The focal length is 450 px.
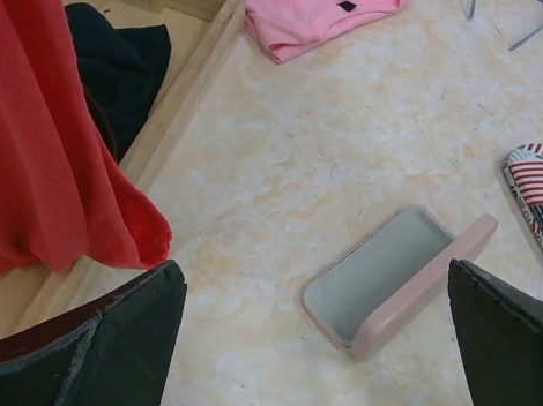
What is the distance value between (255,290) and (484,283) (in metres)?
0.305

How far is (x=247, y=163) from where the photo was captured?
47.0cm

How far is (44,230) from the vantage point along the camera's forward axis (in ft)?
0.796

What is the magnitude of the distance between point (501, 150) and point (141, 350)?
1.677 ft

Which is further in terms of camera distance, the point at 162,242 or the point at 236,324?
the point at 236,324

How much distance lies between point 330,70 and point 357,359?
1.106ft

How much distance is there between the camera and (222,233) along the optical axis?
1.409ft

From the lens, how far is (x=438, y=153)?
501 mm

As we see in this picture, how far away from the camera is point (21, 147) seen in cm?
17.9

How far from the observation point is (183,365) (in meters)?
0.371

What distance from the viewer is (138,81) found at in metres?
0.434

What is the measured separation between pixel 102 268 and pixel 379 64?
1.304 feet

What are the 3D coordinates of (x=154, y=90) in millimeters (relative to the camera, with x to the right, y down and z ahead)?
(-116, -112, 466)

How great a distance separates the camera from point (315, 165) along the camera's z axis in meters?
0.477

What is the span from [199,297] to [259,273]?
57mm

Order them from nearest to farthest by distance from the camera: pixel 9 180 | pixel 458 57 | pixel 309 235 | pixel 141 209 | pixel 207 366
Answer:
1. pixel 9 180
2. pixel 141 209
3. pixel 207 366
4. pixel 309 235
5. pixel 458 57

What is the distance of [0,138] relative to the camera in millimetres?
183

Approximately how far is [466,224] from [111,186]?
0.372 meters

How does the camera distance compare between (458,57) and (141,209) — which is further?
(458,57)

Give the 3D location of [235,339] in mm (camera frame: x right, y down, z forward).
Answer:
(-30, 116, 384)

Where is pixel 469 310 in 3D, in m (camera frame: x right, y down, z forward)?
(0.057, 0.031, 0.123)

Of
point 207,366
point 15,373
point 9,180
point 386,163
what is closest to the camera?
point 15,373

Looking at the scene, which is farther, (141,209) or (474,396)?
(141,209)
